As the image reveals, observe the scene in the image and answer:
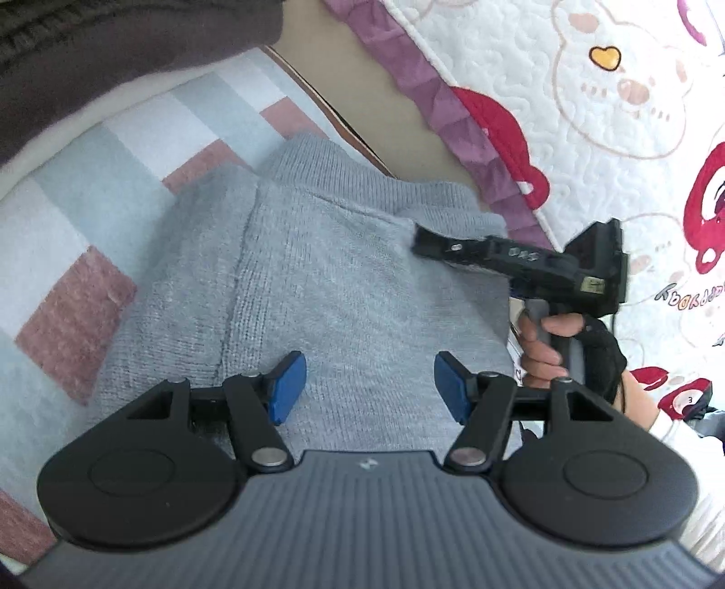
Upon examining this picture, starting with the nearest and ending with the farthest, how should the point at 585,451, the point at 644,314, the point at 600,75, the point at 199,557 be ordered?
the point at 199,557, the point at 585,451, the point at 600,75, the point at 644,314

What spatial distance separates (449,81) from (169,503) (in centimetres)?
39.1

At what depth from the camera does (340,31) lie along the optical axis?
27.2 centimetres

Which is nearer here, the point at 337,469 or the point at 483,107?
the point at 337,469

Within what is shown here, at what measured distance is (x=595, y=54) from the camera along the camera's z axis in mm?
237

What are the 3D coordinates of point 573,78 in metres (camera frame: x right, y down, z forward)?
(0.233, -0.249, 0.265)

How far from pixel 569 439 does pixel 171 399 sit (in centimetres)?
10.4

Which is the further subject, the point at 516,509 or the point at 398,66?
the point at 398,66

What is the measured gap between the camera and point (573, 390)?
84mm

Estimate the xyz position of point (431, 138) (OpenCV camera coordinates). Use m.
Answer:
(0.073, -0.183, 0.349)

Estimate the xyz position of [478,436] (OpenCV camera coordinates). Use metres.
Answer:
(0.025, 0.031, 0.070)

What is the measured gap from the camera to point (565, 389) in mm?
85

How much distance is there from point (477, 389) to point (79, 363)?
0.158 m

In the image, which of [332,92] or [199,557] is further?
[332,92]

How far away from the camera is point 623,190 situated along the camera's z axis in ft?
1.116

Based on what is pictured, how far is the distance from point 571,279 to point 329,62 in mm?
318

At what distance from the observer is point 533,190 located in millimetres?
372

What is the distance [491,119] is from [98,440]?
0.408m

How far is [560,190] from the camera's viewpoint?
0.364m

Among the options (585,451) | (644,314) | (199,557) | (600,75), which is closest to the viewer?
(199,557)

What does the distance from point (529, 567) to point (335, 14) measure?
0.410m

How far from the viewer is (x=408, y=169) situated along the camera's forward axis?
1.243 ft

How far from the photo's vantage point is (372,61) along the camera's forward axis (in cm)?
29.4
